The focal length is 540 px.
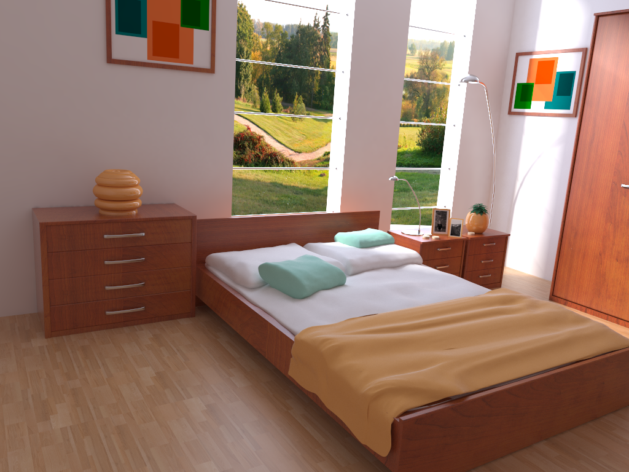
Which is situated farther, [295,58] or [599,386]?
[295,58]

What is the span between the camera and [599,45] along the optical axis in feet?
11.8

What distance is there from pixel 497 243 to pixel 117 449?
3104 mm

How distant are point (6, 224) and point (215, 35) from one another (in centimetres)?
164

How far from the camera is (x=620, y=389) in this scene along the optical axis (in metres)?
2.45

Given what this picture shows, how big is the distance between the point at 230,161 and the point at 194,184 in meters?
0.29

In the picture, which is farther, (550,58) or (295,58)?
(295,58)

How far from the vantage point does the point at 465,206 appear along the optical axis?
16.0ft

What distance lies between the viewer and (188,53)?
3.31 metres

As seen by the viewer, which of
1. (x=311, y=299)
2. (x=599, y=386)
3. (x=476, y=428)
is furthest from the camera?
(x=311, y=299)

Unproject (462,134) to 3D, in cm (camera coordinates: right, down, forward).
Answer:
(127, -87, 466)

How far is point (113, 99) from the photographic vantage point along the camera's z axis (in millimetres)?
3151

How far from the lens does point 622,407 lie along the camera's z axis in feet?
8.20

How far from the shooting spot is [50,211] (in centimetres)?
298

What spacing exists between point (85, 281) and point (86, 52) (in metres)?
1.27

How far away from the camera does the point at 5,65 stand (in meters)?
2.84

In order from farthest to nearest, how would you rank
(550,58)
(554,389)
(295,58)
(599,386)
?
(295,58) → (550,58) → (599,386) → (554,389)

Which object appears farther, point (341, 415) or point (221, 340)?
point (221, 340)

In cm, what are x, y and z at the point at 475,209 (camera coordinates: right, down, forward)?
(121, -20, 411)

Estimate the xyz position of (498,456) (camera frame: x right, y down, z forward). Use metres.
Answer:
(0.70, 0.83, 2.06)

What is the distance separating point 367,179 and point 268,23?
8.11 ft

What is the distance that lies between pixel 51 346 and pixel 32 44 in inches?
62.5

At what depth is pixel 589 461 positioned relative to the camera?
2082 mm
